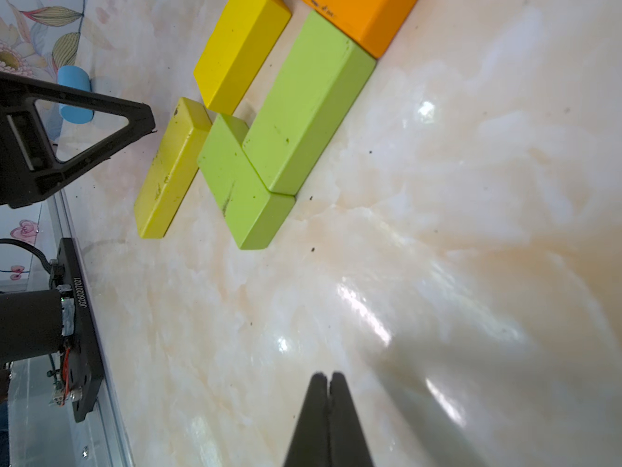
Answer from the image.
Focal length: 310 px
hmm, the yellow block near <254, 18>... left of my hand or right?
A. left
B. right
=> A.
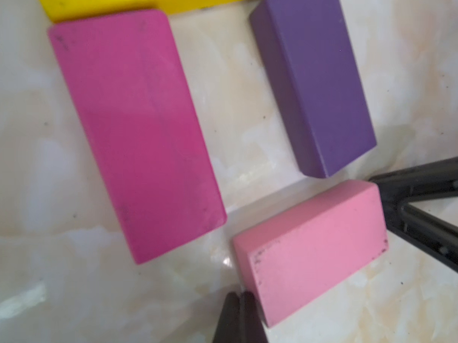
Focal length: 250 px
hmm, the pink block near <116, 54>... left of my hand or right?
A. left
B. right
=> A.
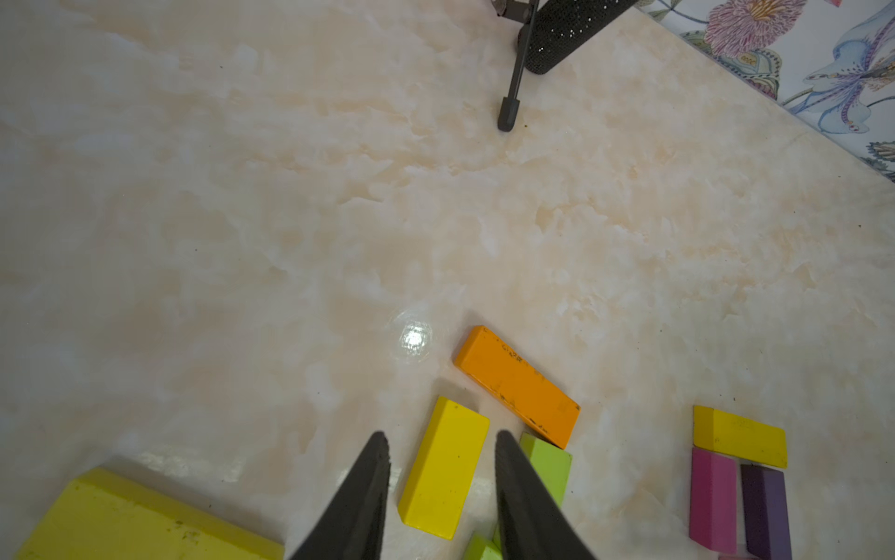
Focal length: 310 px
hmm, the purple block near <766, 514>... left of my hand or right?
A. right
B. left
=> A.
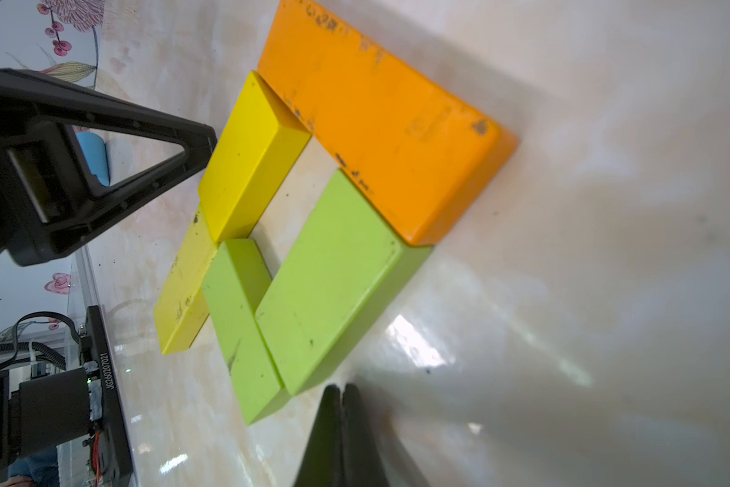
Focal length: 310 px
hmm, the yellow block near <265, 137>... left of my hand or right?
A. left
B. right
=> A.
